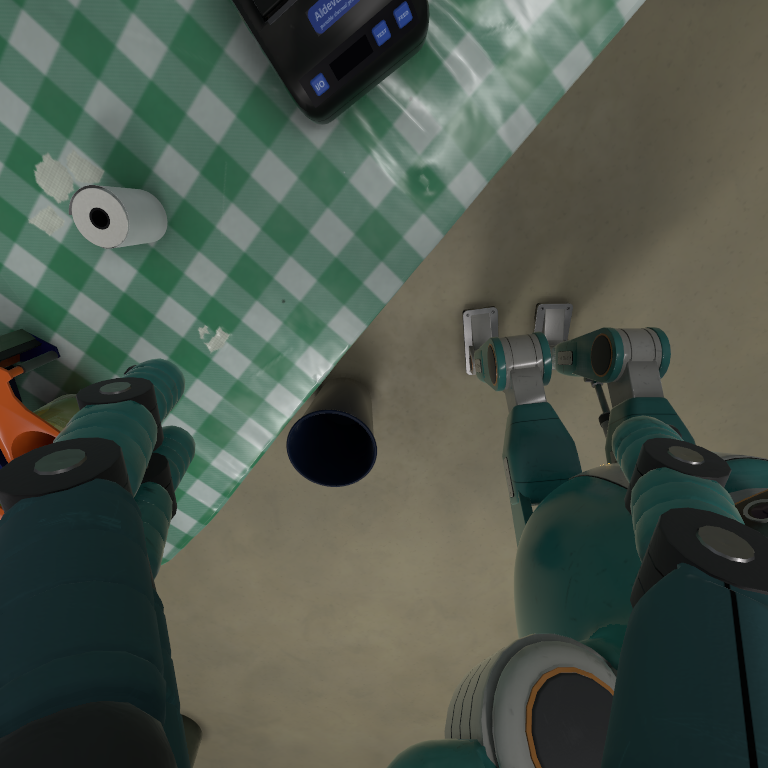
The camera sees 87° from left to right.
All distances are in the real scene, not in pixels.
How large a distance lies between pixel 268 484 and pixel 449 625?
3.262ft

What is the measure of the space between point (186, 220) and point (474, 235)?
2.815ft

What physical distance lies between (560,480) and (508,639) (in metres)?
1.459

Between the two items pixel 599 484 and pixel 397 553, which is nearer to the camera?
pixel 599 484

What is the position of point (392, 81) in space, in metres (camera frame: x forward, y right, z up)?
(0.319, 0.007, 0.239)

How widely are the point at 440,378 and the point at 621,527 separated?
35.36 inches

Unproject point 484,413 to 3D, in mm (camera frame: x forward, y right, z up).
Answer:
(1290, 321, -94)

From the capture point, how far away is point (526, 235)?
1069 mm

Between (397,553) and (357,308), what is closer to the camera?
(357,308)

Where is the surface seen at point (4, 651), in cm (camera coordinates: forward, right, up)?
(4.0, -3.7, -2.6)

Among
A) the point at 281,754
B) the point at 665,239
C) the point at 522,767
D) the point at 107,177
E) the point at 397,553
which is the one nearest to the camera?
the point at 522,767

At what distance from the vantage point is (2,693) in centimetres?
3.6

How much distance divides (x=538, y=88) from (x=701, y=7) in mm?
977

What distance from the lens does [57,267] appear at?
38.8 centimetres

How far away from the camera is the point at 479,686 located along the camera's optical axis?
0.241 metres

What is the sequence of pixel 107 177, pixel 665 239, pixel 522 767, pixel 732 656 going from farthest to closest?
pixel 665 239 > pixel 107 177 > pixel 522 767 > pixel 732 656

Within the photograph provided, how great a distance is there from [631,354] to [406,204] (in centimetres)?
56.4

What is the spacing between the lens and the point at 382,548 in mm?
1543

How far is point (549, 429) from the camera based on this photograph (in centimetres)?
67.8

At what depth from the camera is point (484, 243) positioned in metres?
1.081

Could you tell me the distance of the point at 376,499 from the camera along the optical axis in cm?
144.7

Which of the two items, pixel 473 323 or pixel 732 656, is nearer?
pixel 732 656

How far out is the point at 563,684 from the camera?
8.90 inches
